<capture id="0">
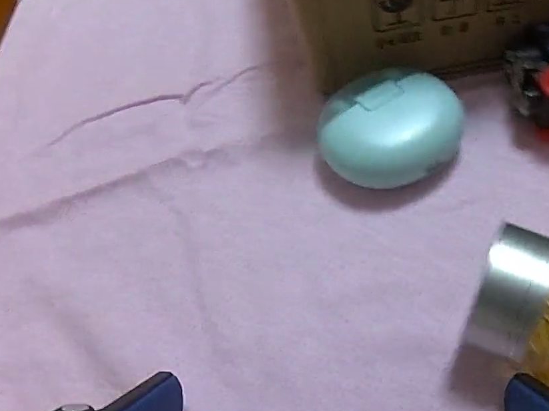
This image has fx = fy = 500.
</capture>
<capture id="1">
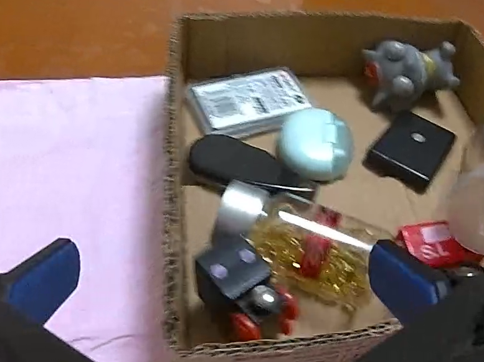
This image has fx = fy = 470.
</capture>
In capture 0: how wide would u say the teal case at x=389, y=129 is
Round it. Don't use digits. Six centimetres.
